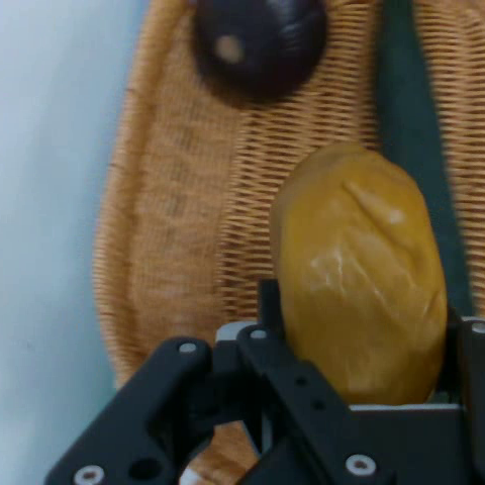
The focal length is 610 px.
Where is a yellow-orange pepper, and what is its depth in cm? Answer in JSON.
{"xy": [362, 273], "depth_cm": 15.1}
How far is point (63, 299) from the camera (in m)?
0.48
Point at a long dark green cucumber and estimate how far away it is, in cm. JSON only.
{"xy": [413, 111], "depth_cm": 33.0}
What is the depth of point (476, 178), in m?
0.35
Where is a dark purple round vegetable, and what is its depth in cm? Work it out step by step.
Location: (258, 41)
Edges: (193, 52), (322, 52)
Size in pixels = 322 - 193 = 129 px
Physical size: about 7.7 cm
Distance from the camera = focal length * physical size / size in pixels = 610 * 7.7 / 129 = 36.4 cm
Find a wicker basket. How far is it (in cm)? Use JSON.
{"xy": [186, 211], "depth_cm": 36.9}
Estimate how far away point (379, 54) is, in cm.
35.5
